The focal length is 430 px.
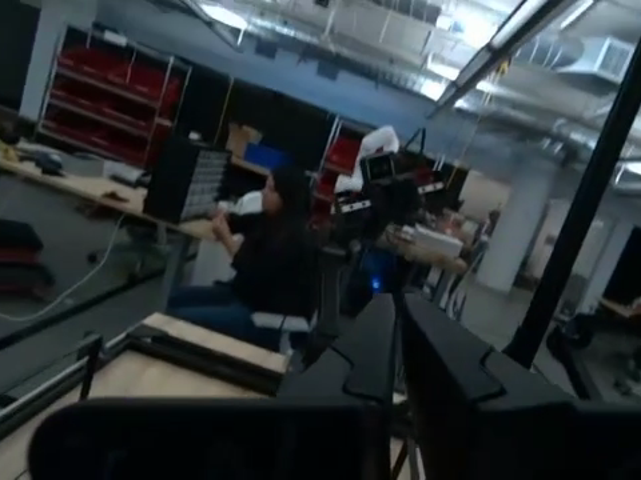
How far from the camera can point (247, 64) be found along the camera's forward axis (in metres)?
4.57

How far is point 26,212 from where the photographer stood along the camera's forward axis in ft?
12.49

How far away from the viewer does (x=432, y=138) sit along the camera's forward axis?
465.7cm

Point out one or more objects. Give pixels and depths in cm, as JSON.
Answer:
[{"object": "person", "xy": [269, 254], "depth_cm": 193.3}]

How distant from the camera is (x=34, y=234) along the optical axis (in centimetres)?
271.4

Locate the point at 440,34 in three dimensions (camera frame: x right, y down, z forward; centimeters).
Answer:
(107.2, -184.8, 378.4)

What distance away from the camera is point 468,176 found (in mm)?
4686

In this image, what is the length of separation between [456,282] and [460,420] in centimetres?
280.0

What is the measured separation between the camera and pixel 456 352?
0.07 metres

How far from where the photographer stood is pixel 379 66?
432.4cm

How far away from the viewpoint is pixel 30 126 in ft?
14.68

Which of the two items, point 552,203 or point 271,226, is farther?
point 552,203

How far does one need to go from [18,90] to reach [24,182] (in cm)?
87.9

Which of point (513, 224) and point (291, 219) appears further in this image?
point (513, 224)

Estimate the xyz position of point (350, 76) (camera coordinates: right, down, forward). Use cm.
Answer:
(32.5, -172.3, 455.8)

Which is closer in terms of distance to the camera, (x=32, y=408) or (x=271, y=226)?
(x=32, y=408)

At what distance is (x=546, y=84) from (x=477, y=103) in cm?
79.1

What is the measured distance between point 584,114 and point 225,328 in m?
3.95
